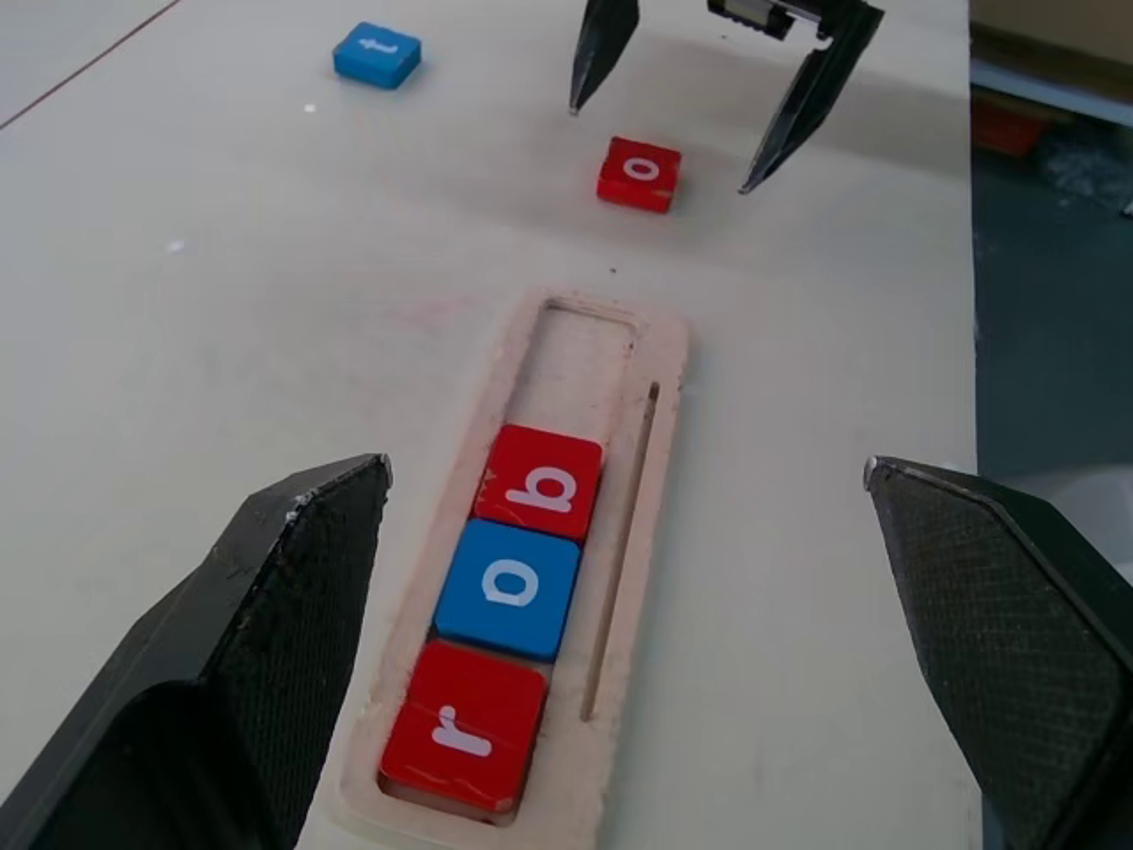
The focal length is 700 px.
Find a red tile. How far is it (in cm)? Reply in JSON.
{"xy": [540, 473], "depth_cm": 19.4}
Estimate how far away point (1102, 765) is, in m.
0.061
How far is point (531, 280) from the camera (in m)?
0.248
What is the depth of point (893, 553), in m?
0.095
